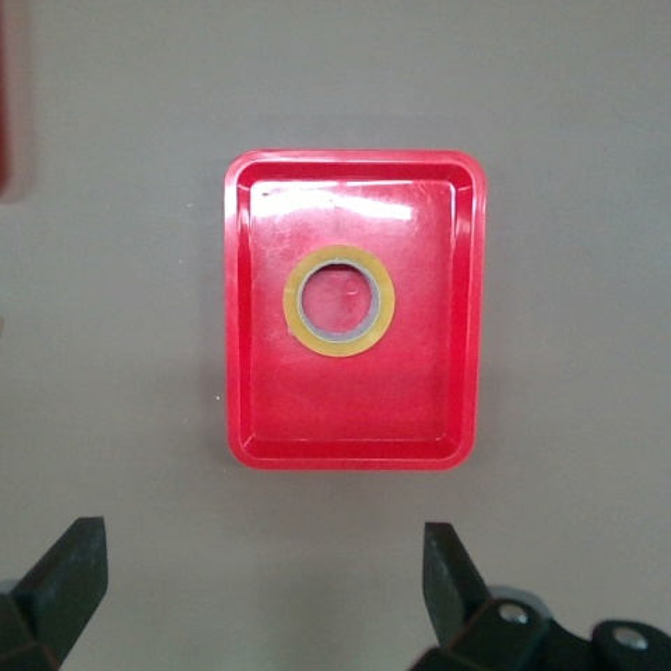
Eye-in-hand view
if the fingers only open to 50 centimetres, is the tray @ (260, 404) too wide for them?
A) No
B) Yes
A
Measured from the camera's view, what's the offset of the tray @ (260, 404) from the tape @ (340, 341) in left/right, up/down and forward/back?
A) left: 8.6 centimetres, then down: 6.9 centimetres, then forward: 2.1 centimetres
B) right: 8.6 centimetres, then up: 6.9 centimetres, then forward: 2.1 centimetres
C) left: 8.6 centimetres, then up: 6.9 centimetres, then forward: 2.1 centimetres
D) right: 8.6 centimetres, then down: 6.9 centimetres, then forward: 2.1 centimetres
A
